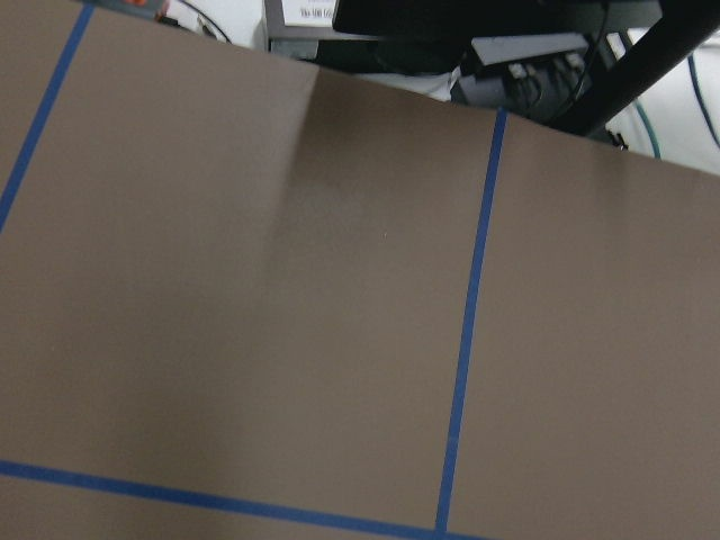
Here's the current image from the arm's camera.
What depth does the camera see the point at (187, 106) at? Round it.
0.46 m
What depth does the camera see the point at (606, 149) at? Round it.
0.54 m
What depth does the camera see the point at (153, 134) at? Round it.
0.45 m
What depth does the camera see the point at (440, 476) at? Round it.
0.43 m
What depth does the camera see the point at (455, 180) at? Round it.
0.50 m
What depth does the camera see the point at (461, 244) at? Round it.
0.48 m
